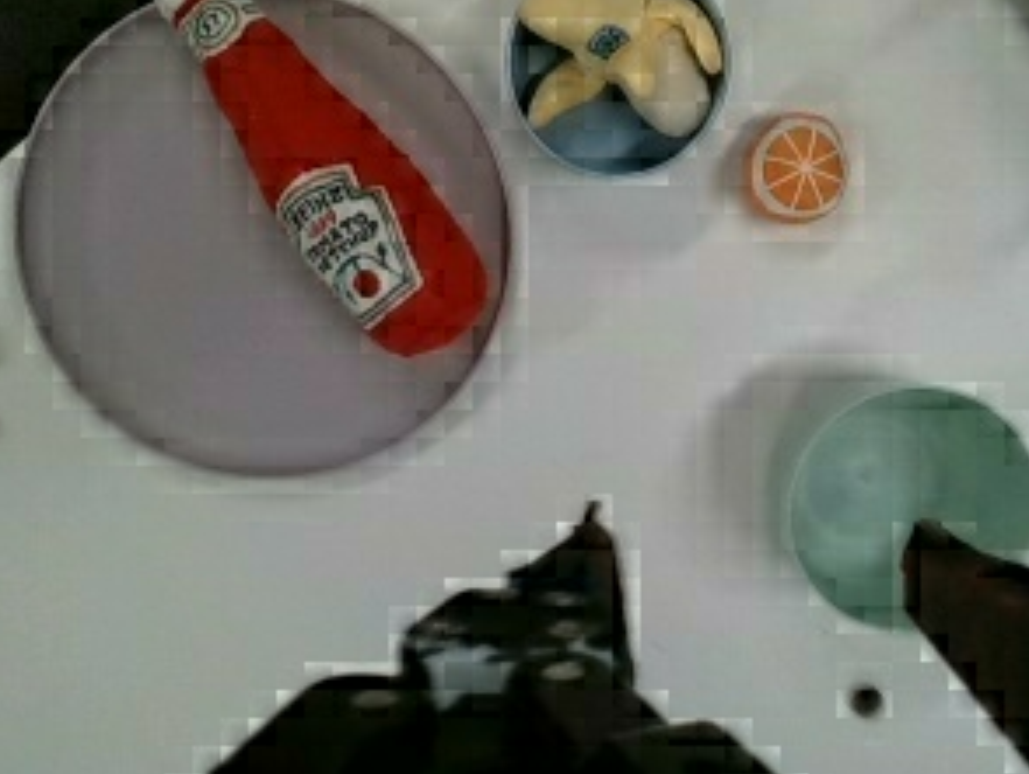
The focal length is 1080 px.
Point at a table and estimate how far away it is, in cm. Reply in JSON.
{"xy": [236, 555], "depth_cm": 57.7}
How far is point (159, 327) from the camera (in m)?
0.57
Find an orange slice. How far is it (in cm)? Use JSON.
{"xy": [799, 166], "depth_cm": 56.7}
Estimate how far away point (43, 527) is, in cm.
57.7
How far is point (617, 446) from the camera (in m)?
0.58
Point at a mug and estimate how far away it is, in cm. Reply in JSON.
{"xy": [911, 495], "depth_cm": 57.1}
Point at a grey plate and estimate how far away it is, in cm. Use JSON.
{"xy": [131, 292], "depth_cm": 57.0}
